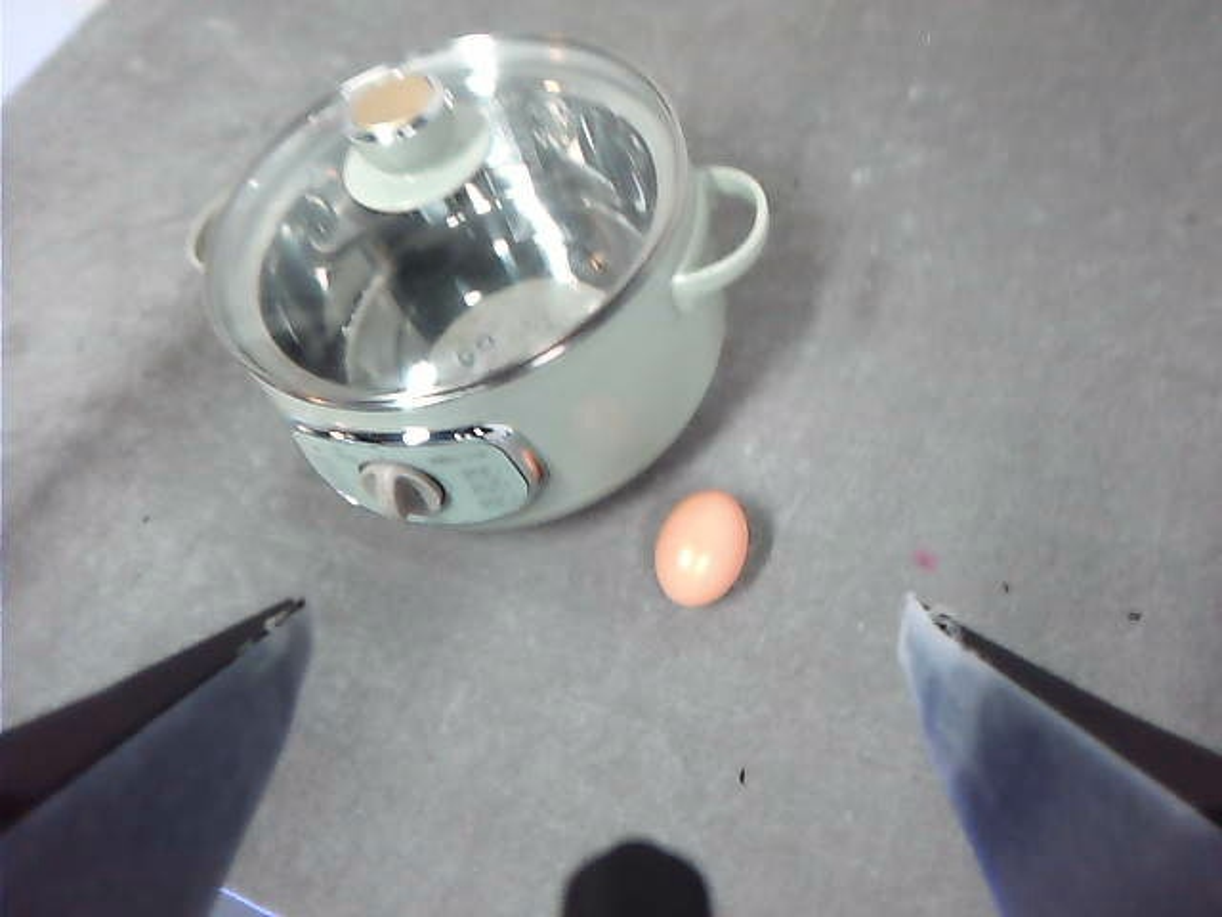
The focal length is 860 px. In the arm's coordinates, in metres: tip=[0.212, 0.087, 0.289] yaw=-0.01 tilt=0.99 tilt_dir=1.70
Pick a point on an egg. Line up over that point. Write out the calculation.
Egg: at (701, 551)
Where the gripper would land: (748, 893)
Gap right in the picture ≈ -0.008 m
Gap up in the picture ≈ 0.136 m
Picture right, in the arm's axes = (cos(yaw), sin(yaw)) = (cos(-0.01), sin(-0.01)) = (1.000, -0.010)
Picture up, in the arm's axes = (-sin(yaw), cos(yaw)) = (0.010, 1.000)
Move = gap right × picture right + gap up × picture up = -0.008 × (1.000, -0.010) + 0.136 × (0.010, 1.000) = (-0.007, 0.136) m
Target = tip + move = (0.212, 0.087) + (-0.007, 0.136) = (0.205, 0.223) m
Length of the move = √((-0.007)² + 0.136²) = 0.136 m
Lined up before the move (within 0.02 m)? 0.136 ≥ 0.02, so no
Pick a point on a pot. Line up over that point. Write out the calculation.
Pot: at (501, 325)
Where the gripper would land: (748, 893)
Gap right in the picture ≈ -0.122 m
Gap up in the picture ≈ 0.299 m
Picture right, in the arm's axes = (cos(yaw), sin(yaw)) = (cos(-0.01), sin(-0.01)) = (1.000, -0.010)
Picture up, in the arm's axes = (-sin(yaw), cos(yaw)) = (0.010, 1.000)
Move = gap right × picture right + gap up × picture up = -0.122 × (1.000, -0.010) + 0.299 × (0.010, 1.000) = (-0.119, 0.300) m
Target = tip + move = (0.212, 0.087) + (-0.119, 0.300) = (0.093, 0.387) m
Length of the move = √((-0.119)² + 0.300²) = 0.323 m
Lined up before the move (within 0.02 m)? 0.323 ≥ 0.02, so no
